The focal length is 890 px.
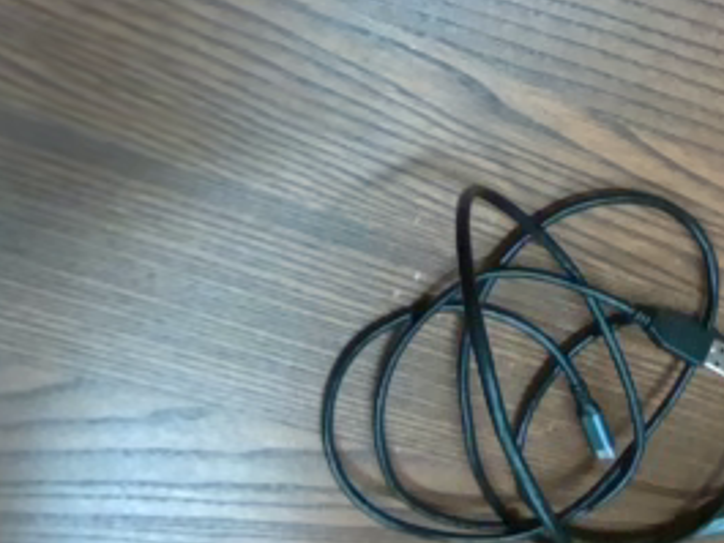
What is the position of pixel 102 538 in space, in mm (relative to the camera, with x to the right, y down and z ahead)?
(-107, 112, 377)

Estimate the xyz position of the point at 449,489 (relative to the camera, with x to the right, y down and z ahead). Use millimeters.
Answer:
(40, 98, 393)

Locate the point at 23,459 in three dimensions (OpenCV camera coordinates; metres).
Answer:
(-0.131, 0.074, 0.359)

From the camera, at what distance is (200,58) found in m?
0.312

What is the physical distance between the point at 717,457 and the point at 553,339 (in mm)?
119

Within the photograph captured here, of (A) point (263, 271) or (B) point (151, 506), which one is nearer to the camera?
(A) point (263, 271)

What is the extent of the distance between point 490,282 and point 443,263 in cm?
2.0

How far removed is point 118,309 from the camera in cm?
34.1

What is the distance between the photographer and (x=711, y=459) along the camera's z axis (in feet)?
1.341

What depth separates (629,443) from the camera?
1.305ft

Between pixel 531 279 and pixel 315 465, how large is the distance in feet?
0.395

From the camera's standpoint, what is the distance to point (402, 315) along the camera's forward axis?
1.168 feet

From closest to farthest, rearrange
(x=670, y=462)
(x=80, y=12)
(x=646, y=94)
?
(x=80, y=12) < (x=646, y=94) < (x=670, y=462)

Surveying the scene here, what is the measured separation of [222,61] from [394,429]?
16.4cm

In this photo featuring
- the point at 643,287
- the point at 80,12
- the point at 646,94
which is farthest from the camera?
the point at 643,287

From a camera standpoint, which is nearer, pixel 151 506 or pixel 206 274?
pixel 206 274

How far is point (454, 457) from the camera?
387 millimetres

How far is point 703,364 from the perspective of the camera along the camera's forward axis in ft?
1.139

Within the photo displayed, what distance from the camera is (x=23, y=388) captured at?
0.347 metres

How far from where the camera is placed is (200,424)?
0.363 m

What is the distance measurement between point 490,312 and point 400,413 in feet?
0.194

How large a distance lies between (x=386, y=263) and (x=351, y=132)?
53 mm
